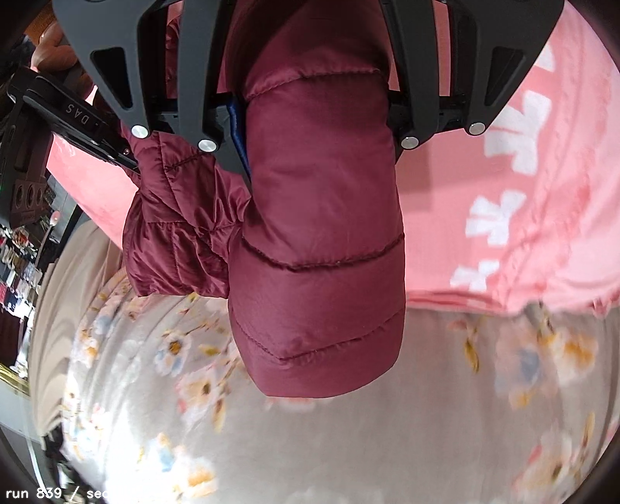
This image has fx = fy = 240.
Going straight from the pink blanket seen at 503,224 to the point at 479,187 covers 9 cm.
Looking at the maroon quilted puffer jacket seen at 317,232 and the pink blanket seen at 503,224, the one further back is the pink blanket.
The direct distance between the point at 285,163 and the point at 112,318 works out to 104 cm.
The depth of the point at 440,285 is 43 cm.
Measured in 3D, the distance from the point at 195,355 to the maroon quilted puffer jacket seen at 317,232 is 66 cm.
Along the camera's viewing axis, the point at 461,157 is 23 cm out.
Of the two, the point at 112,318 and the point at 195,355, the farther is the point at 112,318.
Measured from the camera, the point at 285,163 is 8 cm away.
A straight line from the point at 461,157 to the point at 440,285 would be 28 cm long.
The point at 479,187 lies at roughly 26 cm from the camera.
